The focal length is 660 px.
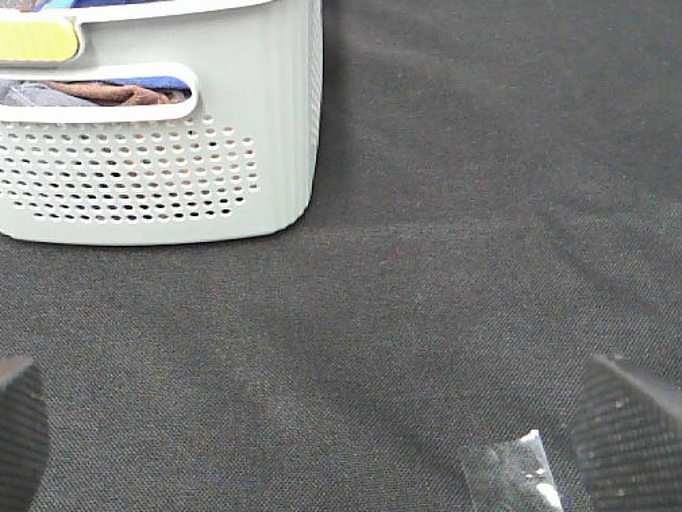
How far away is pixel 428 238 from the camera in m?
0.47

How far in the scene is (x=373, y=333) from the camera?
42.2cm

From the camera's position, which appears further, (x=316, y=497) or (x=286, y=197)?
(x=286, y=197)

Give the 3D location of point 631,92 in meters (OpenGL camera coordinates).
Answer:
(0.243, 0.137, -0.569)

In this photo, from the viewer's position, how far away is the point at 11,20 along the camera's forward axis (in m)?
0.30

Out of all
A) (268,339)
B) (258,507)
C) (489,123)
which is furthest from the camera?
(489,123)

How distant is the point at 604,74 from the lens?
23.01 inches

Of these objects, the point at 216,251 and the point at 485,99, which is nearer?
the point at 216,251

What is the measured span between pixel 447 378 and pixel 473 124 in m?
0.23

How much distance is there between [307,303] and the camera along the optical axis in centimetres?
43.6

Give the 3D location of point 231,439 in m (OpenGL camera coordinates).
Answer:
(-0.062, -0.103, -0.379)

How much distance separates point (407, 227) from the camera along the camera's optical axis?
0.48 metres

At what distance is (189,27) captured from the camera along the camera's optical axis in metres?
0.32

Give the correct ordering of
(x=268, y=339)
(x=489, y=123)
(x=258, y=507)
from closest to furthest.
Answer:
(x=258, y=507) < (x=268, y=339) < (x=489, y=123)

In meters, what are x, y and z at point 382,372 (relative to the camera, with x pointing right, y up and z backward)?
(0.025, -0.070, -0.406)

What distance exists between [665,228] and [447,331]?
17.9cm

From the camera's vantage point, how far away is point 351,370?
1.332 feet

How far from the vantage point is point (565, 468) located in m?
0.37

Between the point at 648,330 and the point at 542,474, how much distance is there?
0.12 m

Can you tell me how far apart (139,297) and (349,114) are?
0.765ft

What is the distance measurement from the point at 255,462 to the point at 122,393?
0.303 ft

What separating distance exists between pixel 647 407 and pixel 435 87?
50.2 centimetres

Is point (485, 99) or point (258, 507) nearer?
point (258, 507)
